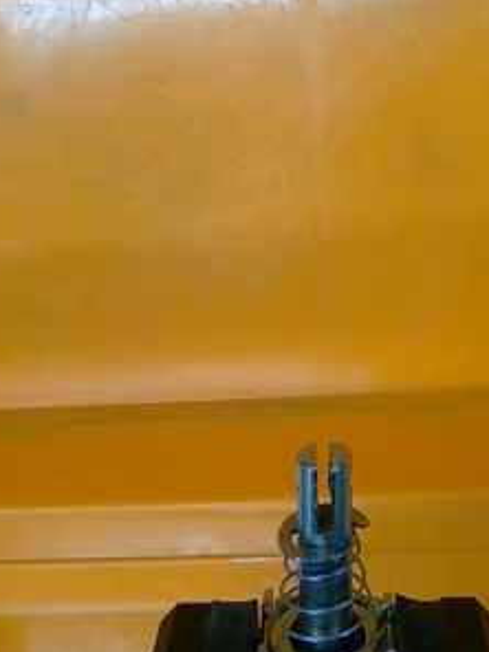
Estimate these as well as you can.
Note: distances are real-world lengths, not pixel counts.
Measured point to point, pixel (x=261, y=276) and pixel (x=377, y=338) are 4.2 cm apart.
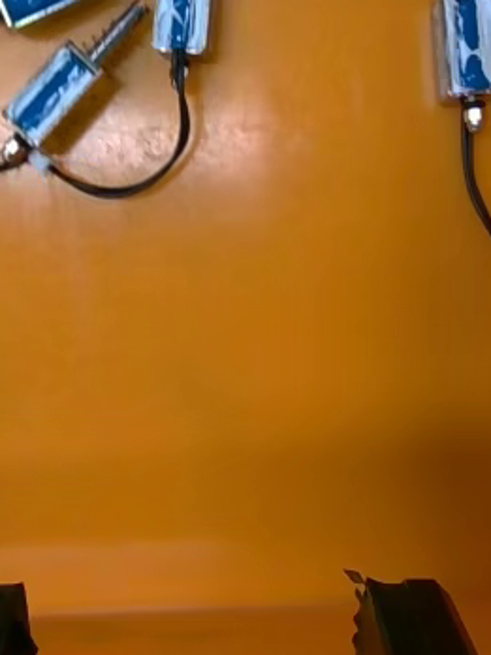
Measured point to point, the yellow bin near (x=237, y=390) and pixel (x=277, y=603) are 7.1 cm apart.
